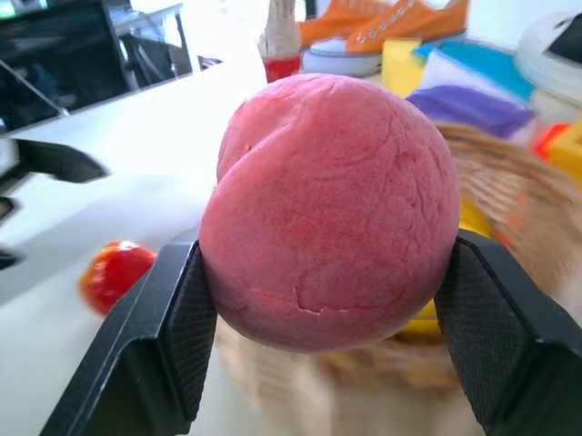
- viewer distance to the surface at <171, 312>: 6.4 cm
- depth reading for the surface at <188, 245>: 7.9 cm
- spatial distance the surface at <288, 88> to the surface at <405, 112>: 2.7 cm
- the surface at <337, 252> z-depth: 7.1 cm
- the surface at <171, 312> to the surface at <196, 272> dist: 1.2 cm
- estimated 3D distance, the surface at <383, 311> to the surface at <337, 252>: 1.6 cm
